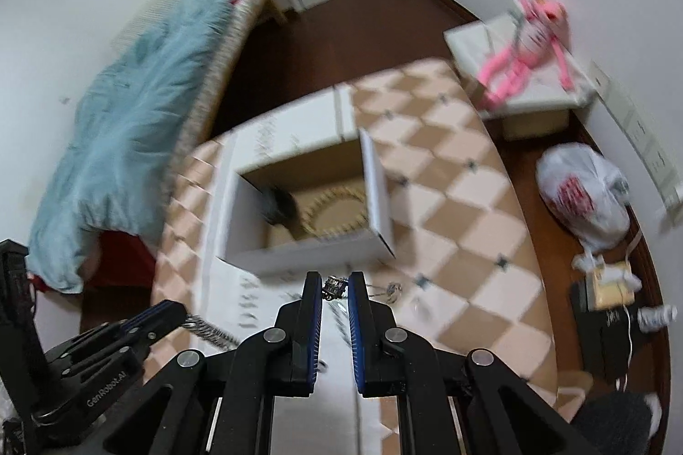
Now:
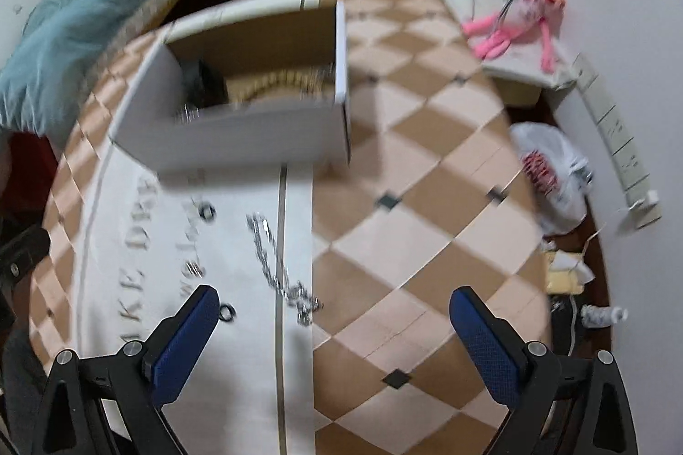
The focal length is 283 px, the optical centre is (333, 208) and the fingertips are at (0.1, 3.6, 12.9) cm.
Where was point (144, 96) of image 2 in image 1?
[237, 221]
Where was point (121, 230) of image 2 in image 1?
[233, 316]
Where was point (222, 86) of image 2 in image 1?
[292, 202]
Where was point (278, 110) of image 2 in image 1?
[338, 243]
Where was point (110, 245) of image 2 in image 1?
[224, 326]
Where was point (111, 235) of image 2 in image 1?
[224, 319]
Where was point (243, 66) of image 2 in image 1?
[304, 182]
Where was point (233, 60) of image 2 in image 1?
[295, 180]
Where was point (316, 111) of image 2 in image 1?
[364, 240]
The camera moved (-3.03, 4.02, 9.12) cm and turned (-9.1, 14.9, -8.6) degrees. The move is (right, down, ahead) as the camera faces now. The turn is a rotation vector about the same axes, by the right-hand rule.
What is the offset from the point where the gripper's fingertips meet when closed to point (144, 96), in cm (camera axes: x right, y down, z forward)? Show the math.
Same point in image 1: (237, 221)
Lens distortion: too large to triangulate
Depth ≈ 19.0 cm
Right of the camera ≈ -16.4 cm
Down from the camera ≈ -9.7 cm
From the fingertips = (right, down, depth) − fingertips = (-16.4, -9.7, 19.0) − (0.1, 3.6, 12.9) = (-16.5, -13.3, 6.1) cm
Would the fingertips close on that exact spot? no
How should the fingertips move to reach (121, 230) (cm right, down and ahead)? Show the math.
Same point in image 1: (233, 316)
Lens distortion: too large to triangulate
Depth ≈ 20.8 cm
Right of the camera ≈ -19.8 cm
Down from the camera ≈ 2.1 cm
From the fingertips = (right, down, depth) − fingertips = (-19.8, 2.1, 20.8) − (0.1, 3.6, 12.9) = (-19.9, -1.5, 7.9) cm
Would the fingertips close on that exact spot? no
